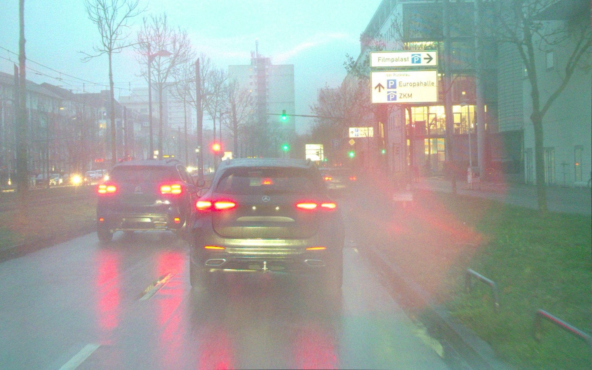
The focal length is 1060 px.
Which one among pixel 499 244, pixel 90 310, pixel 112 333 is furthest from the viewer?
pixel 499 244

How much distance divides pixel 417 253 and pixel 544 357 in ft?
28.0

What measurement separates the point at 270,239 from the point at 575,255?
5434 millimetres

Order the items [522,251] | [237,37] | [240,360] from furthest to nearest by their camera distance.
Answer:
[237,37] → [522,251] → [240,360]

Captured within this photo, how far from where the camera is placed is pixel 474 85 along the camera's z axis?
3705 centimetres

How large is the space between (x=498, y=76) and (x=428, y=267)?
18117mm

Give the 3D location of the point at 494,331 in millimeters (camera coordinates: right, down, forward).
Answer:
(1680, 1255, 8862)

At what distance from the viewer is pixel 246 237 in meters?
11.8

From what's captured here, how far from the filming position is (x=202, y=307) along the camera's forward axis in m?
11.7

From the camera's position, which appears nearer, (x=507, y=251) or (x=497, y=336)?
(x=497, y=336)

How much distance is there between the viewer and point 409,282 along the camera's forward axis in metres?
11.8

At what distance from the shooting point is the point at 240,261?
11.8m

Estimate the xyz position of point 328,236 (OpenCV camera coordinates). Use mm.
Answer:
(392, 616, 11849)

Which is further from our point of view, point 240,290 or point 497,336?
point 240,290

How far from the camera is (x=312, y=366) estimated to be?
11671 mm

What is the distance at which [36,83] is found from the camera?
24.1 m

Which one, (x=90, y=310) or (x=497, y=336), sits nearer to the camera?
(x=497, y=336)

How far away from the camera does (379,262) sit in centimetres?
1170

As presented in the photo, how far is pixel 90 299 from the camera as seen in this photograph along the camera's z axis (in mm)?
11774

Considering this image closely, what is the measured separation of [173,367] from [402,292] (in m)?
2.74

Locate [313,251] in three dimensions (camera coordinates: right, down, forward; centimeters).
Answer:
(22, 78, 1179)

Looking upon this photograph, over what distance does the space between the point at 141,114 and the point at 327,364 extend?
9.80 metres

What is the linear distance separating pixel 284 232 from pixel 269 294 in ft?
2.32
